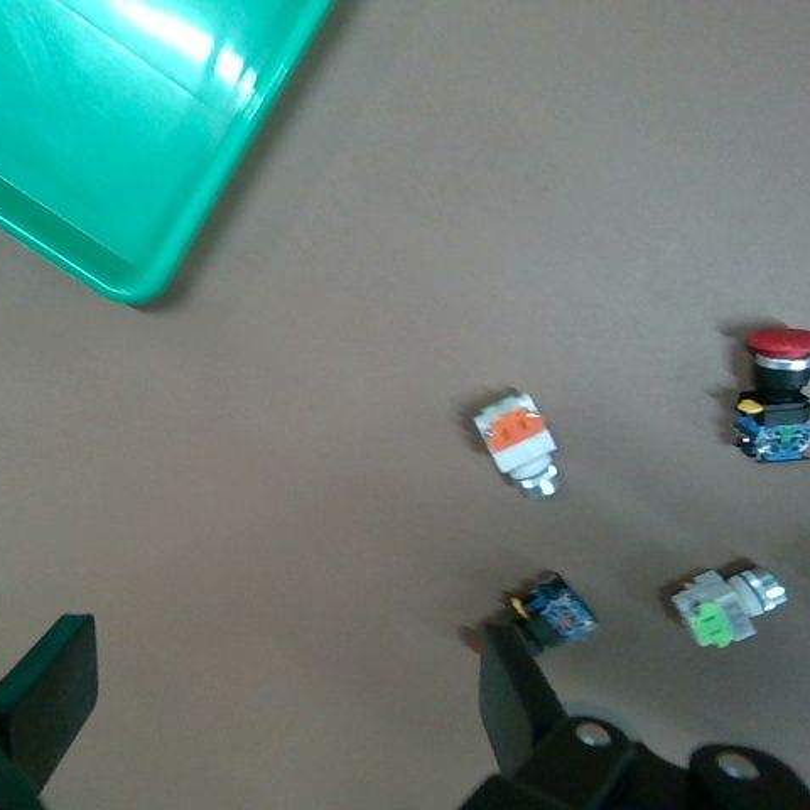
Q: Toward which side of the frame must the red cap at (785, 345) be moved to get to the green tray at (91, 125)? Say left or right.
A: Left
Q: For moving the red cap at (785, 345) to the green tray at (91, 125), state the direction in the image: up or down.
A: Up
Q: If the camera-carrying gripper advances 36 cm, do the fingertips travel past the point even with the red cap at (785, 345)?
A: Yes
